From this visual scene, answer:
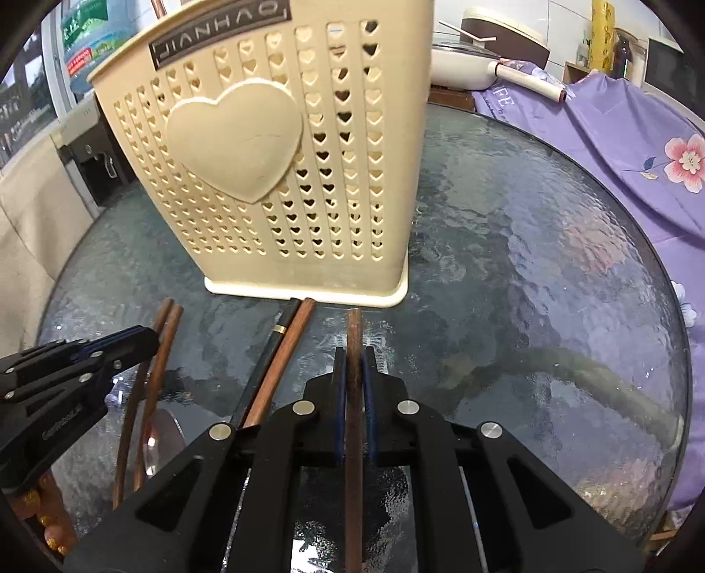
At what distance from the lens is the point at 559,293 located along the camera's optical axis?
148 millimetres

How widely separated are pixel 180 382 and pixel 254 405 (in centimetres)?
5.6

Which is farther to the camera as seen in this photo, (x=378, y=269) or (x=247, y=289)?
(x=247, y=289)

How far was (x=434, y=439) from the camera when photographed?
64mm

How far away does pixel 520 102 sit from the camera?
439 mm

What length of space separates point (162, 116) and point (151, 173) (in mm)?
33

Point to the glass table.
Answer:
(550,264)

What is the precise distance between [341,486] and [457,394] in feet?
0.230

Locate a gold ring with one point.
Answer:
(280,330)

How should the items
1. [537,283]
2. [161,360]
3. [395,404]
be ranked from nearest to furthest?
[395,404] < [161,360] < [537,283]

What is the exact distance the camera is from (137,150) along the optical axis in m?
0.081

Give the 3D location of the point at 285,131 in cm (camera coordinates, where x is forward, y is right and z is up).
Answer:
(7.6, -2.2, 5.0)

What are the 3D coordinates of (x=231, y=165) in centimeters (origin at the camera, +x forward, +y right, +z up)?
(8.8, -4.6, 4.5)

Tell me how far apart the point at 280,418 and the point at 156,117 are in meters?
0.118

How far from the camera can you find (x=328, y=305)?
0.156 meters

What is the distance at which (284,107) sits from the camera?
6.9cm

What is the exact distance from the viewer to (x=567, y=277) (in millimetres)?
156

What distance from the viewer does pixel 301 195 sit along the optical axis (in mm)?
100

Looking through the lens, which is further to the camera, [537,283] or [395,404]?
[537,283]
